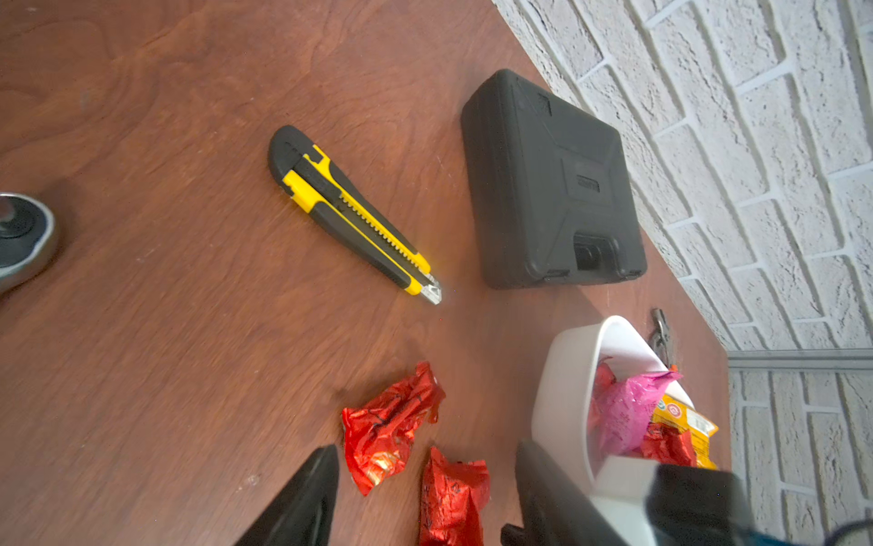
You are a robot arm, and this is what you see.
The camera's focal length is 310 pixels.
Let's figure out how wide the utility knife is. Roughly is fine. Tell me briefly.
Probably around 37 millimetres.
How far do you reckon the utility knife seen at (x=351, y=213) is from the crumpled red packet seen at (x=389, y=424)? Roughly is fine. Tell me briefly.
Close to 142 millimetres.
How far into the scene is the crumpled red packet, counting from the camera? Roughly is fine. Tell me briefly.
Somewhere near 205 millimetres.
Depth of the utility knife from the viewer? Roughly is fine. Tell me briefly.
Its depth is about 225 millimetres.
